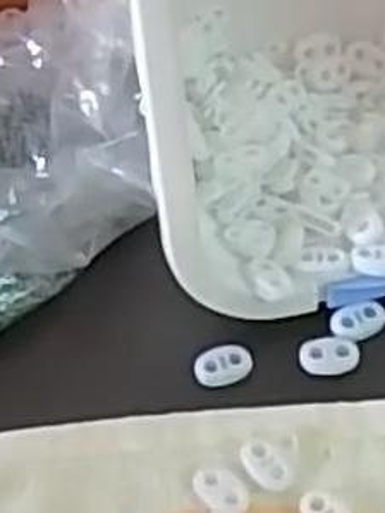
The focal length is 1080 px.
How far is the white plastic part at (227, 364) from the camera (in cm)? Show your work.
Edge pixels: (193, 366), (253, 366)
Actual span ≈ 2.4 cm
Apparent span = 253 - 193 = 60 px
Depth = focal length × actual span / apparent span = 1080 × 2.4 / 60 = 43.2 cm
